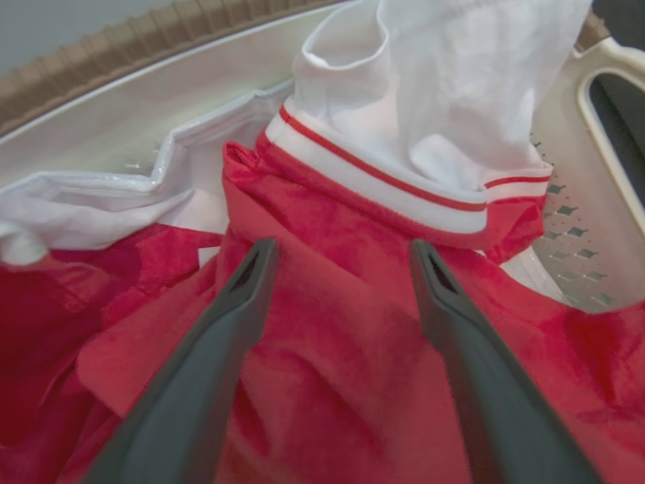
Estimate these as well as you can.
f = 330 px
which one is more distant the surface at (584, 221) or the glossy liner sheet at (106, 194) surface at (584, 221)
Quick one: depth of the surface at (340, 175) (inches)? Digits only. 5.3
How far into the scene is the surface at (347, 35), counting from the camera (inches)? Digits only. 4.5
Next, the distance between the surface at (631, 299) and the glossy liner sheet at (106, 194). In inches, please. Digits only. 9.5
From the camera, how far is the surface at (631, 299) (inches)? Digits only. 5.9
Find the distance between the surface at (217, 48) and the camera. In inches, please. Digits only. 4.4
